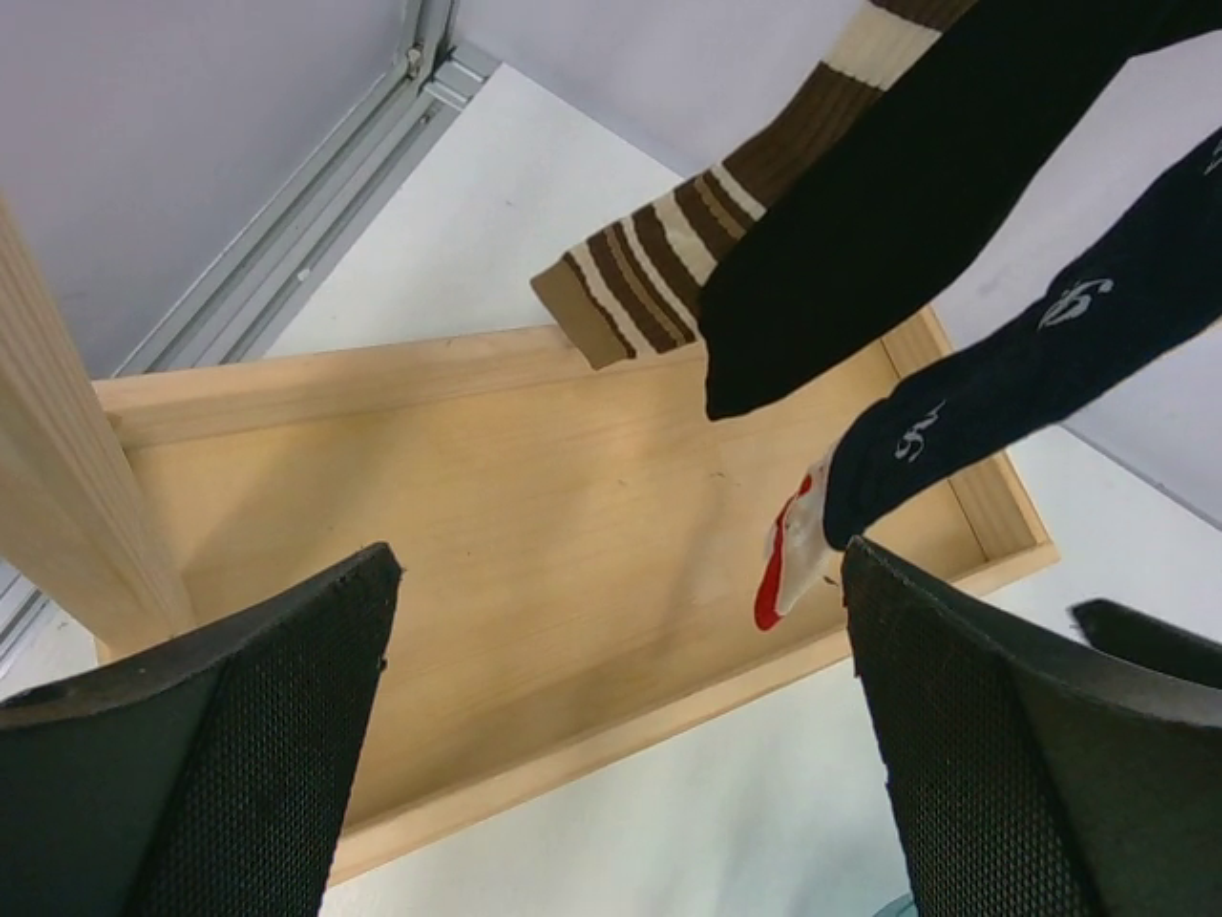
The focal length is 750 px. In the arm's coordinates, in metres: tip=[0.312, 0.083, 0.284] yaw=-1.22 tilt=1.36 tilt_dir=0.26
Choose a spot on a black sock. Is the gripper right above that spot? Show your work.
Black sock: pixel (875, 230)
Going straight down, the gripper lands at: (412, 722)
Error right in the image ≈ 0.109 m
Error up in the image ≈ 0.142 m
Image right, in the arm's axes = (cos(yaw), sin(yaw)) = (cos(-1.22), sin(-1.22)) = (0.344, -0.939)
Image up, in the arm's axes = (-sin(yaw), cos(yaw)) = (0.939, 0.344)
Move = error right * image right + error up * image up = 0.109 * (0.344, -0.939) + 0.142 * (0.939, 0.344) = (0.171, -0.054) m
New position = tip + move = (0.312, 0.083) + (0.171, -0.054) = (0.483, 0.029) m
Distance to move = sqrt(0.171^2 + (-0.054)^2) = 0.179 m
Lined up (within 0.02 m)? 0.179 >= 0.02, so no
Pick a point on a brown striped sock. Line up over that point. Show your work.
Brown striped sock: pixel (621, 291)
Going straight down, the gripper lands at: (412, 722)
Error right in the image ≈ 0.066 m
Error up in the image ≈ 0.204 m
Image right, in the arm's axes = (cos(yaw), sin(yaw)) = (cos(-1.22), sin(-1.22)) = (0.344, -0.939)
Image up, in the arm's axes = (-sin(yaw), cos(yaw)) = (0.939, 0.344)
Move = error right * image right + error up * image up = 0.066 * (0.344, -0.939) + 0.204 * (0.939, 0.344) = (0.214, 0.008) m
New position = tip + move = (0.312, 0.083) + (0.214, 0.008) = (0.526, 0.091) m
Distance to move = sqrt(0.214^2 + 0.008^2) = 0.214 m
Lined up already (within 0.02 m)? 0.214 >= 0.02, so no
